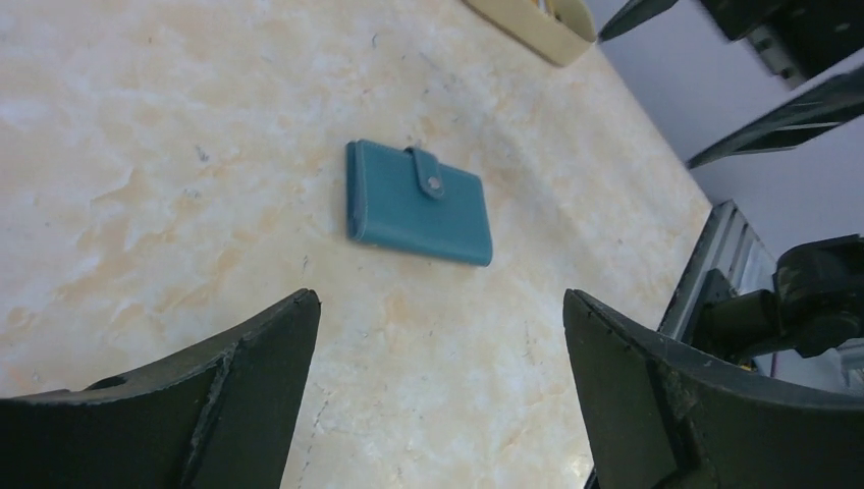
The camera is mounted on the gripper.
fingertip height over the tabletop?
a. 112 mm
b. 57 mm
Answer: a
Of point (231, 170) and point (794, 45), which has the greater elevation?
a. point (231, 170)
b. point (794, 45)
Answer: b
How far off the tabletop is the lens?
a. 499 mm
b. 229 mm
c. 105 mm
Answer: b
